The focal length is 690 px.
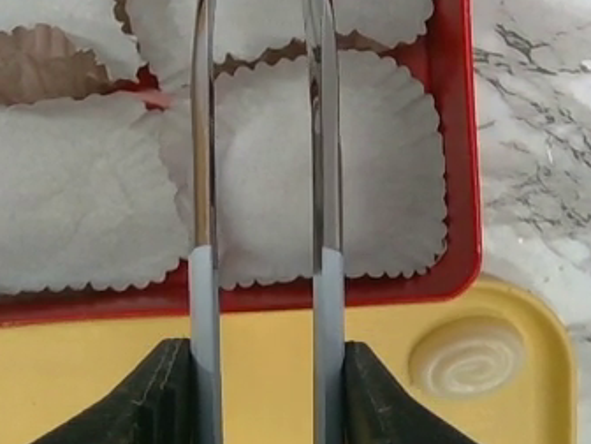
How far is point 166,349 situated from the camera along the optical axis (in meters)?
0.135

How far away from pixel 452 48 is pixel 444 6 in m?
0.015

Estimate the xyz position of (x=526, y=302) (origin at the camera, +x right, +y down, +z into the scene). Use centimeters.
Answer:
(7.5, 2.6, 22.2)

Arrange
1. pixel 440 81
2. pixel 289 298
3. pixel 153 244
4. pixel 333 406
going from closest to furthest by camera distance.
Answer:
pixel 333 406, pixel 289 298, pixel 440 81, pixel 153 244

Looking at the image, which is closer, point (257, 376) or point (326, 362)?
point (326, 362)

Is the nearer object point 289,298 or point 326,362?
point 326,362

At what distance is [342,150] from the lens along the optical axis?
22.6cm

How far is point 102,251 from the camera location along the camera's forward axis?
23.1cm

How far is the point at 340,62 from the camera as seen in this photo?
0.692 feet

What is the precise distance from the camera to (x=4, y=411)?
239 mm

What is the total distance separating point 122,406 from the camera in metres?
0.102

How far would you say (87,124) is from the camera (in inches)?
8.92

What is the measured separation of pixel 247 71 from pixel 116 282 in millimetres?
79

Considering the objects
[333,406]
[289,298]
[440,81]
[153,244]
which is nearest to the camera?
[333,406]

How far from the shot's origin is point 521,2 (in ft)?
0.745

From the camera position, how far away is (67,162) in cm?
22.8

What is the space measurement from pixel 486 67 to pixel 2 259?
173 millimetres

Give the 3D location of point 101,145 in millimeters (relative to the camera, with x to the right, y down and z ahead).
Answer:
(-64, -25, 228)

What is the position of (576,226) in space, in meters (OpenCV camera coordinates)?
(0.095, 0.002, 0.234)

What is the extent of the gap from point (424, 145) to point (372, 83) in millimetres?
25

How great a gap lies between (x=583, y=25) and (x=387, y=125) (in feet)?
0.238

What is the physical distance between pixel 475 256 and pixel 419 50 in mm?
72

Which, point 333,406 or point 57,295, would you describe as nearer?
point 333,406
